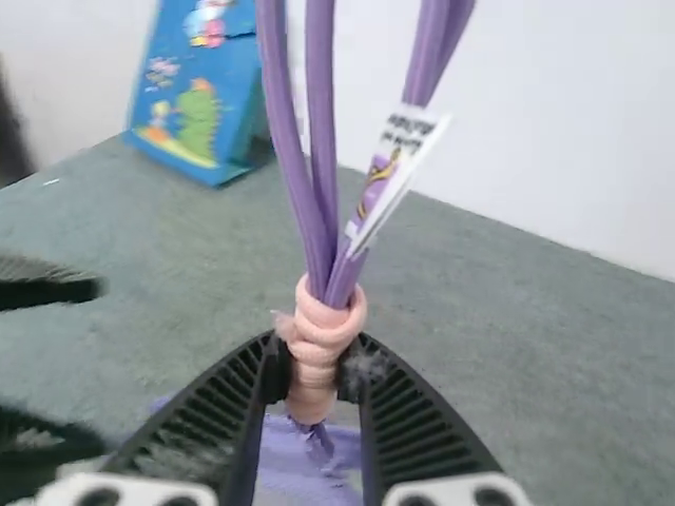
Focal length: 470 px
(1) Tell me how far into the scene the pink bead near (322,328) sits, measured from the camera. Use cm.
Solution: 10.3 centimeters from the camera.
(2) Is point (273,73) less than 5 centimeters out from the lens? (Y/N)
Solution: N
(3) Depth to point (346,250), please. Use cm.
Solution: Maybe 9.6 centimeters.
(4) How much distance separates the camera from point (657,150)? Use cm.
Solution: I'd estimate 46.7 centimeters.
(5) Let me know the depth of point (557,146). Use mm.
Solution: That's 516 millimeters.
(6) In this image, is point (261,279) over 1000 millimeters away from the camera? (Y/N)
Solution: N
